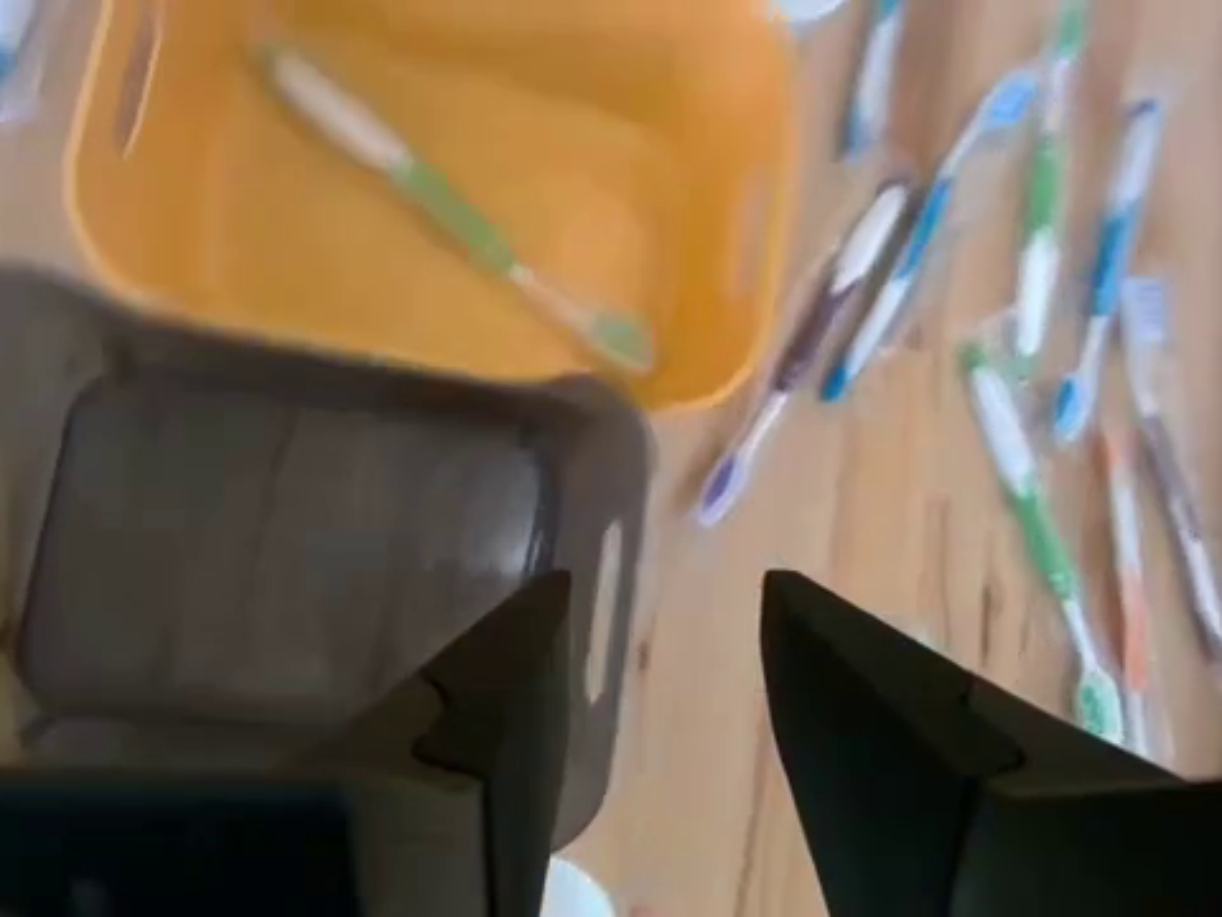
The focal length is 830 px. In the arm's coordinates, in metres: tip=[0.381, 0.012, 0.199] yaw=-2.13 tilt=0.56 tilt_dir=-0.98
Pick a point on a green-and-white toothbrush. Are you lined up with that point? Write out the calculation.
Green-and-white toothbrush: pixel (454, 217)
Where the gripper would land: (480, 588)
Error right in the image ≈ -0.015 m
Error up in the image ≈ 0.138 m
Image right, in the arm's axes = (cos(yaw), sin(yaw)) = (cos(-2.13), sin(-2.13)) = (-0.531, -0.848)
Image up, in the arm's axes = (-sin(yaw), cos(yaw)) = (0.848, -0.531)
Move = error right * image right + error up * image up = -0.015 * (-0.531, -0.848) + 0.138 * (0.848, -0.531) = (0.125, -0.061) m
Goal = tip + move = (0.381, 0.012) + (0.125, -0.061) = (0.506, -0.049) m
Length of the move = sqrt(0.125^2 + (-0.061)^2) = 0.139 m
Lined up (within 0.02 m)? 0.139 >= 0.02, so no
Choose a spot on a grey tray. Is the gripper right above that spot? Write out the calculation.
Grey tray: pixel (260, 510)
Where the gripper would land: (480, 588)
Error right in the image ≈ -0.078 m
Error up in the image ≈ 0.027 m
Image right, in the arm's axes = (cos(yaw), sin(yaw)) = (cos(-2.13), sin(-2.13)) = (-0.531, -0.848)
Image up, in the arm's axes = (-sin(yaw), cos(yaw)) = (0.848, -0.531)
Move = error right * image right + error up * image up = -0.078 * (-0.531, -0.848) + 0.027 * (0.848, -0.531) = (0.064, 0.052) m
Goal = tip + move = (0.381, 0.012) + (0.064, 0.052) = (0.445, 0.064) m
Length of the move = sqrt(0.064^2 + 0.052^2) = 0.082 m
Lined up (within 0.02 m)? 0.082 >= 0.02, so no
